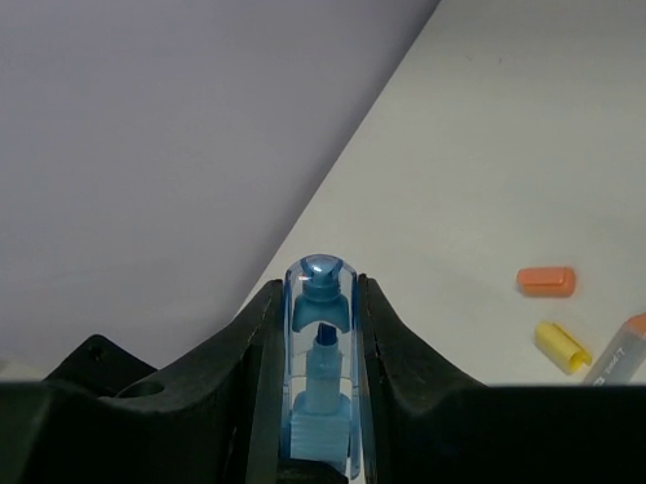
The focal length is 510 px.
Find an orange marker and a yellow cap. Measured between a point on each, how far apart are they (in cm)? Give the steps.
Orange marker: pixel (636, 338), depth ≈ 35.9 cm
Yellow cap: pixel (552, 338), depth ≈ 39.1 cm
Difference across the image ≈ 4.7 cm
Depth difference = 39.1 - 35.9 = 3.2 cm
Total distance = sqrt(difference across the image^2 + depth difference^2) = sqrt(4.7^2 + 3.2^2) = 5.7 cm
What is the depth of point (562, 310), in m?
0.416
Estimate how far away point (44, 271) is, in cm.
58.2
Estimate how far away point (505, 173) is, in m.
0.525
